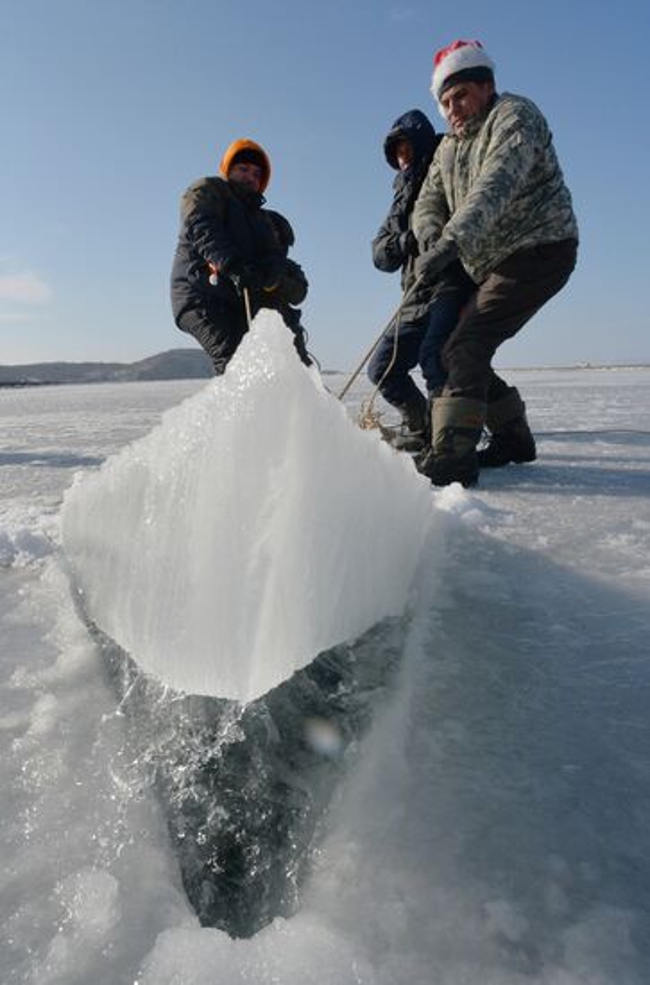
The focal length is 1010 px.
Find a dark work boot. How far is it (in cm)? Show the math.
Pixel: (453, 441)
Endpoints: (446, 484), (462, 398)
Size in the image = sqrt((462 - 446)^2 + (484 - 398)^2) = 87 px
Physical size ≈ 33.4 cm
Distance = focal length * physical size / size in the image = 1010 * 33.4 / 87 = 387.7 cm
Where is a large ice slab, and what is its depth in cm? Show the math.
Pixel: (246, 527)
Endpoints: (102, 627), (378, 437)
Size in the image = sqrt((378 - 102)^2 + (627 - 437)^2) = 335 px
Physical size ≈ 70.4 cm
Distance = focal length * physical size / size in the image = 1010 * 70.4 / 335 = 212.3 cm
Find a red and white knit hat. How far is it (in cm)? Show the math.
Pixel: (461, 65)
Endpoints: (432, 79), (487, 54)
Size in the image = sqrt((487 - 432)^2 + (79 - 54)^2) = 60 px
Physical size ≈ 22.6 cm
Distance = focal length * physical size / size in the image = 1010 * 22.6 / 60 = 380.4 cm
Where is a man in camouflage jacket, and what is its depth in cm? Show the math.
Pixel: (493, 246)
Endpoints: (471, 482), (482, 49)
Size in the image = sqrt((482 - 471)^2 + (482 - 49)^2) = 433 px
Physical size ≈ 163.7 cm
Distance = focal length * physical size / size in the image = 1010 * 163.7 / 433 = 381.8 cm
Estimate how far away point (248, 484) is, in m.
2.073
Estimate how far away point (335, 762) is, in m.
2.051
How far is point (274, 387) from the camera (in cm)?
207.7
